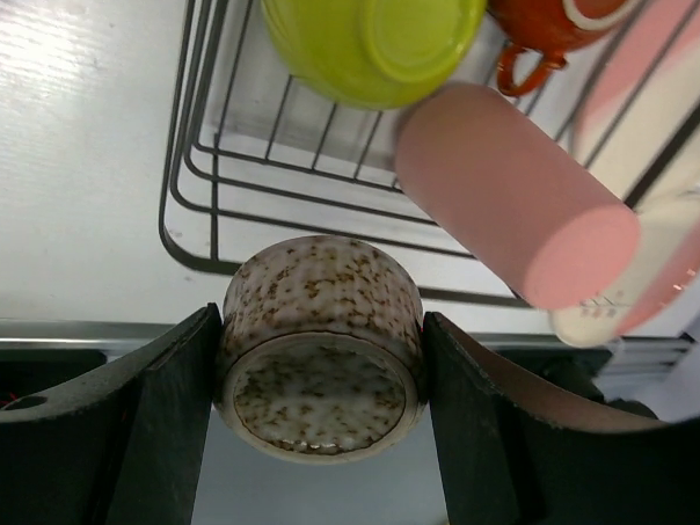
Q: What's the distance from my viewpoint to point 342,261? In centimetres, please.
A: Approximately 13.7 cm.
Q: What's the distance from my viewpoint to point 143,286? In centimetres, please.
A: Its depth is about 32.0 cm.
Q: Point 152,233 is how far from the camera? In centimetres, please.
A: Depth: 29.8 cm.
